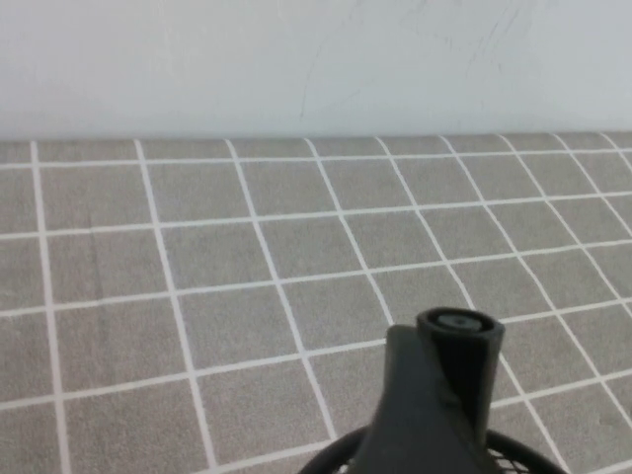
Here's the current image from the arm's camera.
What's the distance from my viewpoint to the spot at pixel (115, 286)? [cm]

26 cm

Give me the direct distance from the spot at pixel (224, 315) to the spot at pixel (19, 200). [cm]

11 cm

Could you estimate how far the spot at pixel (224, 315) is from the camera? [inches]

11 in

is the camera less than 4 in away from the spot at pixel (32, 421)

no

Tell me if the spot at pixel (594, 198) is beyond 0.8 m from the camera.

no

